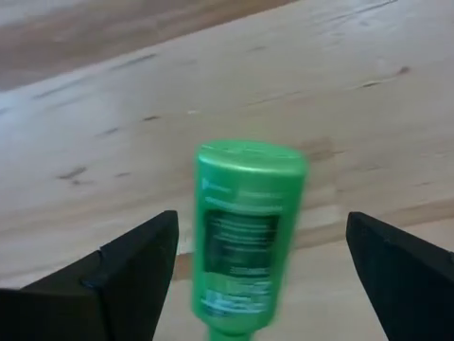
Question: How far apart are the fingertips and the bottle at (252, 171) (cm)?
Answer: about 2.6 centimetres

